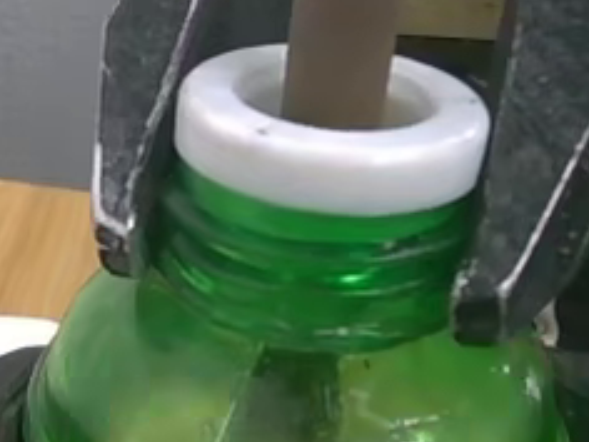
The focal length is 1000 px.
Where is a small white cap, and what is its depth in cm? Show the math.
Location: (415, 166)
Edges: (179, 116), (484, 148)
Span in pixels = sqrt((484 - 179)^2 + (148 - 116)^2) = 307 px
Real span: about 2.1 cm
Depth = focal length * real span / span in pixels = 1000 * 2.1 / 307 = 6.8 cm
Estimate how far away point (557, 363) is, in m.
0.08
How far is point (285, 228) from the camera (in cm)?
6.3
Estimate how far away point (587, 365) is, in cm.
7.6
